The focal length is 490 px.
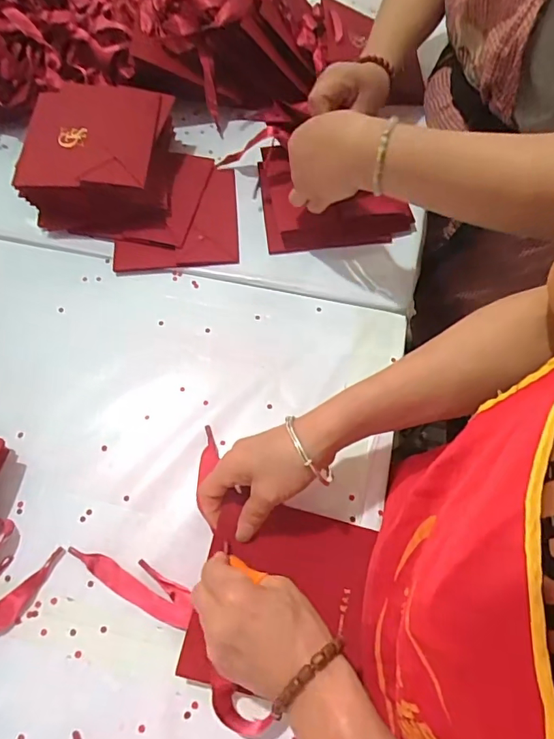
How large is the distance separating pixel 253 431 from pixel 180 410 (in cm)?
7.4

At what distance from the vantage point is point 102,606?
15.80 inches

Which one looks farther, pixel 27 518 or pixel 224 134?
pixel 224 134

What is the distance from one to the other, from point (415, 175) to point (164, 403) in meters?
0.302

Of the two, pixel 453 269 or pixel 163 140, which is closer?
pixel 163 140

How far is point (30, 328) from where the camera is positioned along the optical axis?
1.685 ft

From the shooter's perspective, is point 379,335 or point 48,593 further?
point 379,335

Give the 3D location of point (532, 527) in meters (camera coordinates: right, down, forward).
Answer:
(0.085, 0.053, 0.163)

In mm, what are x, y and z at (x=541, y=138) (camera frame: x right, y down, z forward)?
(199, -174, 367)

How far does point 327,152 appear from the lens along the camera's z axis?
426mm

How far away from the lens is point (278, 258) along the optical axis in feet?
1.780

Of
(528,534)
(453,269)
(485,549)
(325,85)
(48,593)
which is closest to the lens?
(528,534)

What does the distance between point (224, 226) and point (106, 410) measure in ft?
0.798

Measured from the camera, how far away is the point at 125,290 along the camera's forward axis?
534mm

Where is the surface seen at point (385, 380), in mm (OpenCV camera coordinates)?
(79, 8, 354)

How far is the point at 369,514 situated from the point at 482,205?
0.275 metres

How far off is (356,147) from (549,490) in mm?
334

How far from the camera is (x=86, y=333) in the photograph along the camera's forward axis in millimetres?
509

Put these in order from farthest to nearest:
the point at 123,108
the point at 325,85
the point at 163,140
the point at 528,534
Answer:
1. the point at 163,140
2. the point at 123,108
3. the point at 325,85
4. the point at 528,534

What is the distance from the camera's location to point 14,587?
40.4 centimetres

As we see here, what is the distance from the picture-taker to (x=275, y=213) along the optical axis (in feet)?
1.820

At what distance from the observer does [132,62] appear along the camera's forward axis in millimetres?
576

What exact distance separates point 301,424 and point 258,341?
16.4 cm
